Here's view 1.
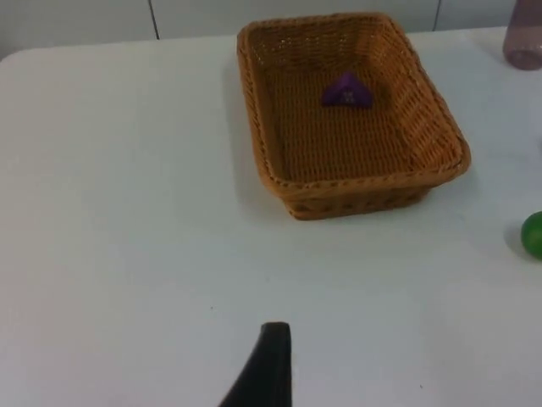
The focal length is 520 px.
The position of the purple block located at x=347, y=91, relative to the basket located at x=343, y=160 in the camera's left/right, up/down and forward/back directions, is 0.011 meters right, 0.088 meters up and 0.045 meters forward.
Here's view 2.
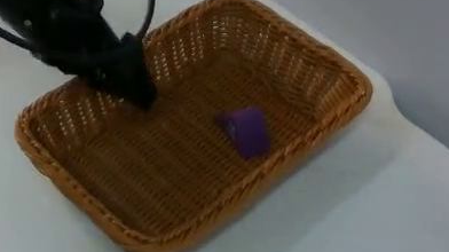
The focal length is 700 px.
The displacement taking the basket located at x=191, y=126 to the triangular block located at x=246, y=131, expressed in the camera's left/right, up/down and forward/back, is 0.049 meters right, 0.008 meters down and 0.034 meters back.
